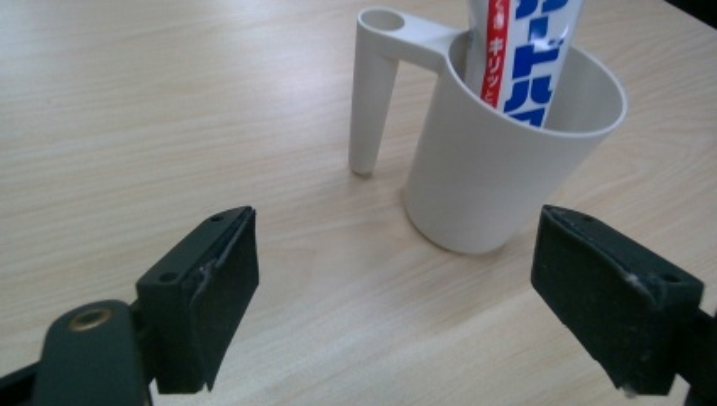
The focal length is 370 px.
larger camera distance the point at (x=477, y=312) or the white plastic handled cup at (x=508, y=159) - The point at (x=477, y=312)
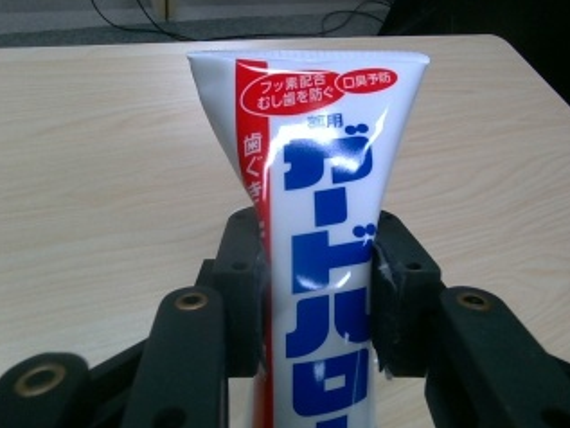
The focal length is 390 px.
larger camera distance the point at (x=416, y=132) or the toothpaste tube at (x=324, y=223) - The point at (x=416, y=132)
